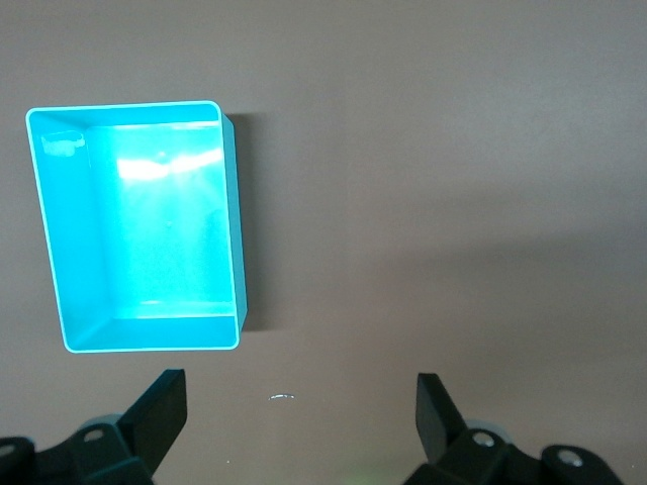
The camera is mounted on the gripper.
- Say the depth of the scrap near column 284, row 397.
a: 654 millimetres
b: 334 millimetres
- a: 654 millimetres
- the depth at the bin near column 235, row 232?
a: 565 millimetres
b: 330 millimetres
- a: 565 millimetres
- Could you tell me the width of the bin near column 235, row 232?
a: 256 millimetres
b: 72 millimetres
c: 110 millimetres
d: 168 millimetres
- a: 256 millimetres
- Now find how far the scrap near column 284, row 397 is from the bin near column 235, row 232.
a: 293 millimetres
b: 195 millimetres
- a: 293 millimetres
